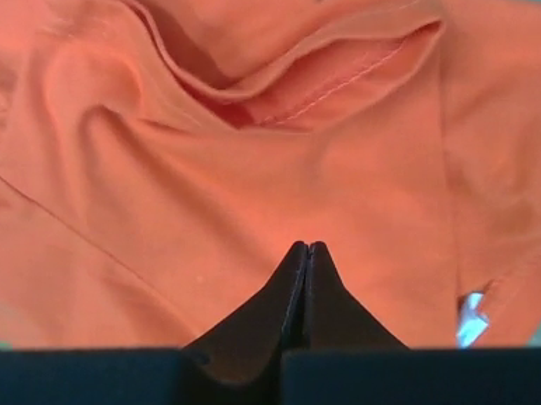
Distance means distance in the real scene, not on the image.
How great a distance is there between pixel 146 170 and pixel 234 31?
0.205 feet

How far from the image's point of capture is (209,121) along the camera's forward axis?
187 millimetres

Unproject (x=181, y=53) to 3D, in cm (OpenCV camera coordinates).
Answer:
(-3.1, -5.2, 19.5)

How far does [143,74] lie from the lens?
0.633 feet

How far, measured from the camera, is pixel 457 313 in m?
0.219

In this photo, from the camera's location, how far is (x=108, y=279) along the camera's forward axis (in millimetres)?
239

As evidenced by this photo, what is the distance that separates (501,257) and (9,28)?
0.663 feet

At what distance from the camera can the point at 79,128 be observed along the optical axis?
8.22 inches

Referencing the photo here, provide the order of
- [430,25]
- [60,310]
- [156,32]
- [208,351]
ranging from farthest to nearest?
[60,310] → [156,32] → [430,25] → [208,351]

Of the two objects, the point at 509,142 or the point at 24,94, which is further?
the point at 24,94

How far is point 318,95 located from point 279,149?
0.103ft

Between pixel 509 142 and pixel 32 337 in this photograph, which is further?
pixel 32 337

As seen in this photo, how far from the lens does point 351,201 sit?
0.699 ft

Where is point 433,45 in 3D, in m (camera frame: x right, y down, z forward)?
(0.053, -0.051, 0.172)

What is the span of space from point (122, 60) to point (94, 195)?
0.177 ft

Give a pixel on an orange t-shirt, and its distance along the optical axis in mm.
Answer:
(229, 164), 216 mm

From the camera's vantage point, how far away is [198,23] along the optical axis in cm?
19.3

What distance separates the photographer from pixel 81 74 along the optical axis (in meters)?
0.205
